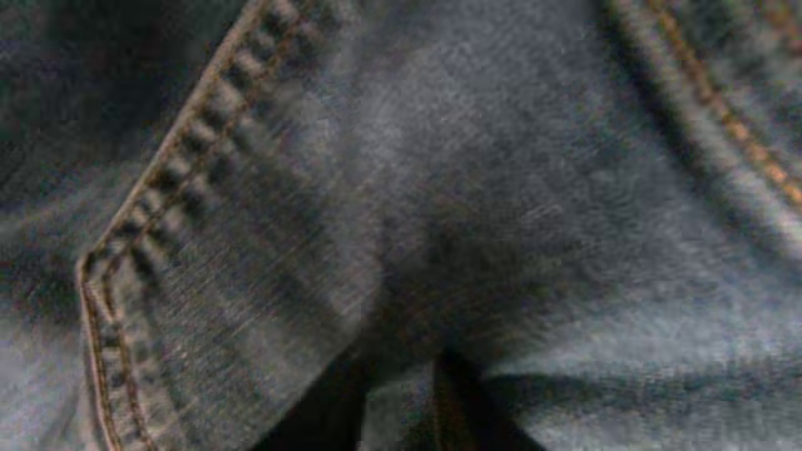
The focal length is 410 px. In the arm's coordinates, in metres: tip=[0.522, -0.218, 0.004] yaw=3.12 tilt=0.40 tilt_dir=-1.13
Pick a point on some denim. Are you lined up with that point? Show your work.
Denim: pixel (503, 188)
Spot straight below the gripper: (396, 373)
Offset right in the picture ≈ 0.023 m
Offset up in the picture ≈ 0.043 m
Picture right, in the arm's axes = (cos(yaw), sin(yaw)) = (cos(3.12), sin(3.12)) = (-1.000, 0.022)
Picture up, in the arm's axes = (-sin(yaw), cos(yaw)) = (-0.022, -1.000)
Move = offset right × picture right + offset up × picture up = 0.023 × (-1.000, 0.022) + 0.043 × (-0.022, -1.000) = (-0.024, -0.042) m
Goal = tip + move = (0.522, -0.218) + (-0.024, -0.042) = (0.498, -0.260) m
Distance to move = √((-0.024)² + (-0.042)²) = 0.048 m
Lined up (within 0.02 m)? 0.048 ≥ 0.02, so no
